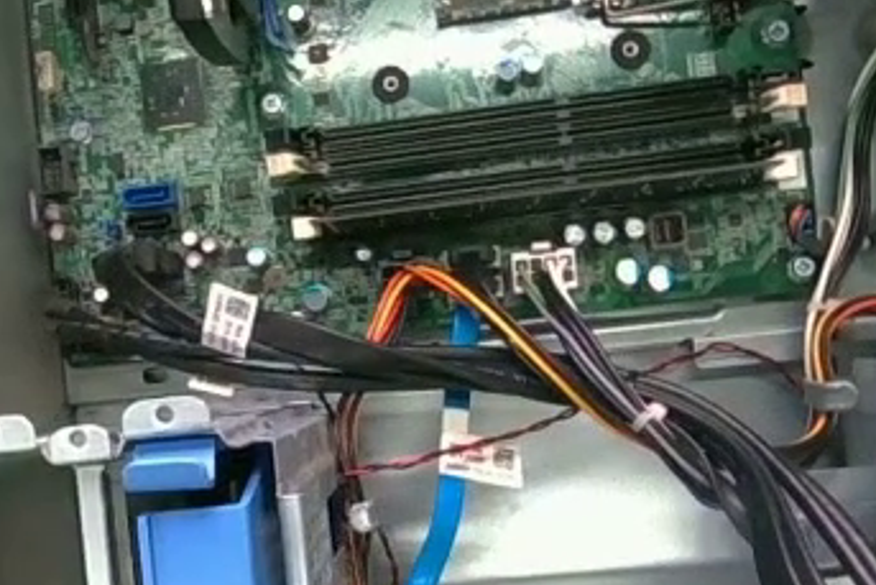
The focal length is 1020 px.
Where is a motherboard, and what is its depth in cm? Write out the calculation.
Pixel: (384, 1)
Edges: (31, 34), (805, 34)
Apparent span = 805 − 31 = 774 px
True span ≈ 24.7 cm
Depth = focal length × true span ÷ apparent span = 1020 × 24.7 ÷ 774 = 32.6 cm
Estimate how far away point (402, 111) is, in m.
0.326
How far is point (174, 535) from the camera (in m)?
0.194
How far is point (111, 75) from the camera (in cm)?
34.0
